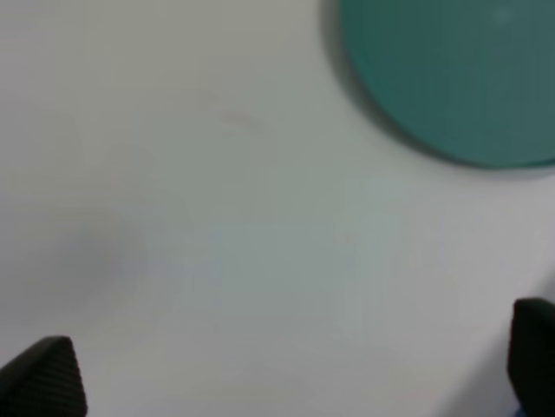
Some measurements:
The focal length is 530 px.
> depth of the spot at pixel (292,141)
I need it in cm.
35.8 cm, roughly.
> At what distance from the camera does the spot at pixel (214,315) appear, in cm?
About 33.7 cm.
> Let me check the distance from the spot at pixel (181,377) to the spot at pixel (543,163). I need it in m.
About 0.264 m, straight-line.
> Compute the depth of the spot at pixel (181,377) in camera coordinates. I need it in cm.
33.0 cm, roughly.
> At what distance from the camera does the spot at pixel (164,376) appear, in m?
0.331 m, roughly.
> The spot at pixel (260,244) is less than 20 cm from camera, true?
No
